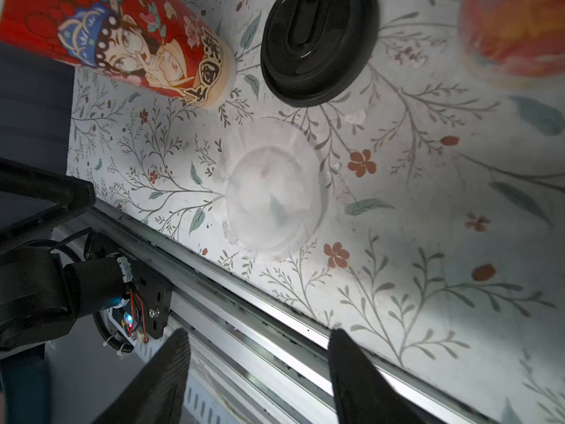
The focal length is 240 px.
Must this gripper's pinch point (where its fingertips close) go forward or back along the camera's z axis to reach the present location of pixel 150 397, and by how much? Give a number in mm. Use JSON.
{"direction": "back", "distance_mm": 34}

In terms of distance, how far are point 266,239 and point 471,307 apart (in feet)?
0.46

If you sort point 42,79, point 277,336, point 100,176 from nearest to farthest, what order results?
1. point 277,336
2. point 100,176
3. point 42,79

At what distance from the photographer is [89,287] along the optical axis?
0.26 metres

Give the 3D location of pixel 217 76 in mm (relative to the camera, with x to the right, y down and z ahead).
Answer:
(-58, -111, 202)

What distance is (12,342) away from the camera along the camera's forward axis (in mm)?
198

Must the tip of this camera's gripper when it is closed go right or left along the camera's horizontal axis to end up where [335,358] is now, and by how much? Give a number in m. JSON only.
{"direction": "right", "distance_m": 0.027}

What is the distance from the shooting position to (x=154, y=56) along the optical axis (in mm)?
151

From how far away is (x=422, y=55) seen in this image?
15.5 cm

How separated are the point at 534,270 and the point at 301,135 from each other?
0.15 metres

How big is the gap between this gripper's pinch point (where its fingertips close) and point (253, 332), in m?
0.14

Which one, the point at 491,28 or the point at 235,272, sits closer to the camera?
the point at 491,28

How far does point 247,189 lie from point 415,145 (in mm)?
132

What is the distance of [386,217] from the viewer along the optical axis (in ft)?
0.54

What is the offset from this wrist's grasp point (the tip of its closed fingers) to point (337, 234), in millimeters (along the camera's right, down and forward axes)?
(48, -34, 84)

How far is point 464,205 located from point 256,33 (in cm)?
20.6

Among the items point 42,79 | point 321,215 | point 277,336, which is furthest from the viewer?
point 42,79

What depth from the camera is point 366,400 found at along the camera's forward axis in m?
0.07

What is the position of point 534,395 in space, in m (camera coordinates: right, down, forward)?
(0.128, 0.087, 0.135)

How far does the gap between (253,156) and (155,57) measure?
0.326 ft

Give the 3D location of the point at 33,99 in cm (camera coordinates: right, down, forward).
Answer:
(-45.4, -19.1, 39.0)

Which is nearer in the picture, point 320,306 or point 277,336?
point 320,306

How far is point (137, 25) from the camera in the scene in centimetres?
13.4

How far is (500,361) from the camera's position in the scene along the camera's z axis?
0.462 ft

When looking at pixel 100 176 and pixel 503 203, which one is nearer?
pixel 503 203

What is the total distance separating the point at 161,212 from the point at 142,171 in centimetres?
6.4

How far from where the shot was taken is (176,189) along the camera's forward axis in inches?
10.46
